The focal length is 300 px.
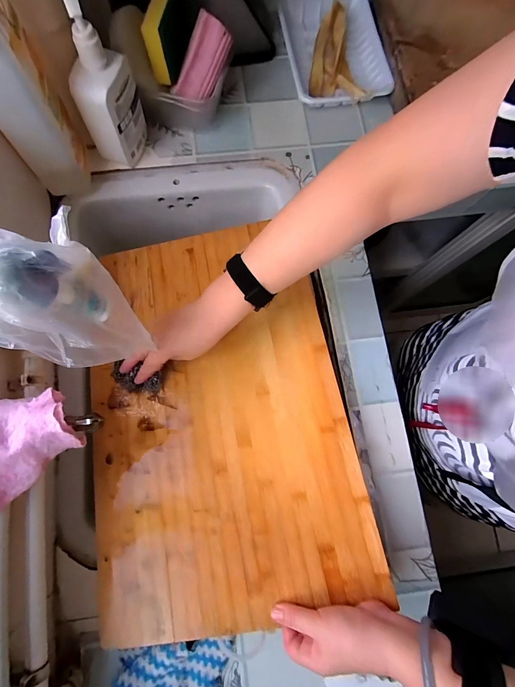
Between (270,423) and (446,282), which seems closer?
(270,423)

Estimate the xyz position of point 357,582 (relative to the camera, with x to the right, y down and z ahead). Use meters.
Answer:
(0.113, 0.277, 0.337)

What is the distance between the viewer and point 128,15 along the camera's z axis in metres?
0.442

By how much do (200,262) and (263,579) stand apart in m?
0.444

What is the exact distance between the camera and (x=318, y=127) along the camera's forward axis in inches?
22.52

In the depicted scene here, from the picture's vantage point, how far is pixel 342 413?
401 millimetres

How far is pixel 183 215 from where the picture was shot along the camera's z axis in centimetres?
57.0

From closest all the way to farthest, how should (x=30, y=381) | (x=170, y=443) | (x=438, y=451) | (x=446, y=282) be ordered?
1. (x=30, y=381)
2. (x=170, y=443)
3. (x=438, y=451)
4. (x=446, y=282)

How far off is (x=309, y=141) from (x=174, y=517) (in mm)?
641

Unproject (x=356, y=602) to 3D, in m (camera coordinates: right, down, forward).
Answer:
(0.110, 0.293, 0.328)

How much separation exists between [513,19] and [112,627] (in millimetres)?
1152

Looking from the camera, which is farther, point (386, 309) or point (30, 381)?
point (386, 309)

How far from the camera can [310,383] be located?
1.381 feet

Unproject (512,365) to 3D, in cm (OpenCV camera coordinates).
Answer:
(20.0, 2.0, 25.5)

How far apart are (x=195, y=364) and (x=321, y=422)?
0.628ft

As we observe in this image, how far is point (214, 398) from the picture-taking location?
410mm

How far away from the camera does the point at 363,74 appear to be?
0.616m

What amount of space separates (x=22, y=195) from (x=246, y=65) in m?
0.484

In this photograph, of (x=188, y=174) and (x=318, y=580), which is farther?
(x=188, y=174)

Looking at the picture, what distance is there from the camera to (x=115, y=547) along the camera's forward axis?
1.148 feet

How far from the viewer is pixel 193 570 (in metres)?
0.341

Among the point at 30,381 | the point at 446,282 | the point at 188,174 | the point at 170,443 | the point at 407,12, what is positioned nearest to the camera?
the point at 30,381

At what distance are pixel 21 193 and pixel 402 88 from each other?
27.56 inches
